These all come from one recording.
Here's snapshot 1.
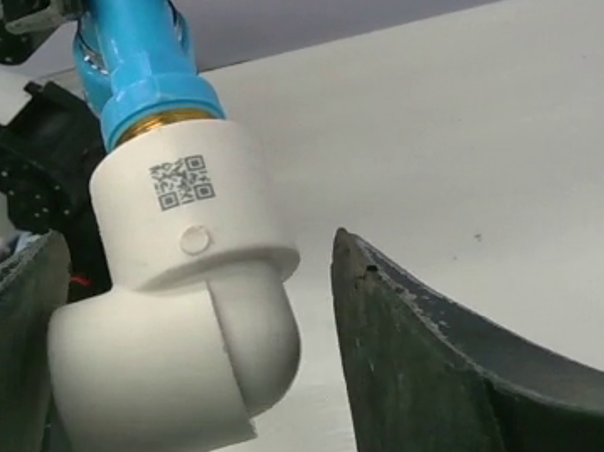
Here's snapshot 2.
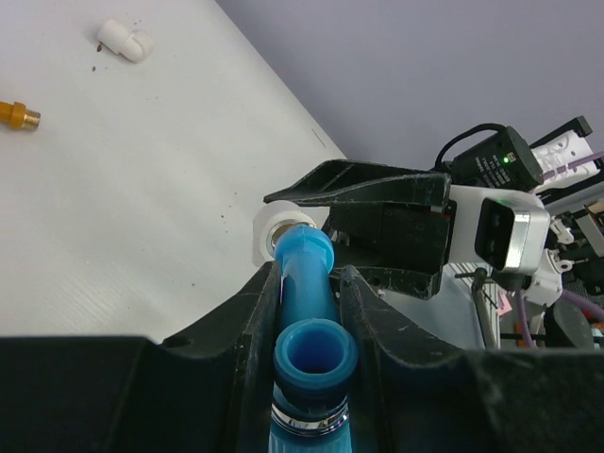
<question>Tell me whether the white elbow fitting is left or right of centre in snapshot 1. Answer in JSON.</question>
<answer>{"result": "left"}</answer>
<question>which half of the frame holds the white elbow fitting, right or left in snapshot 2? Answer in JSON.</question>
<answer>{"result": "left"}</answer>
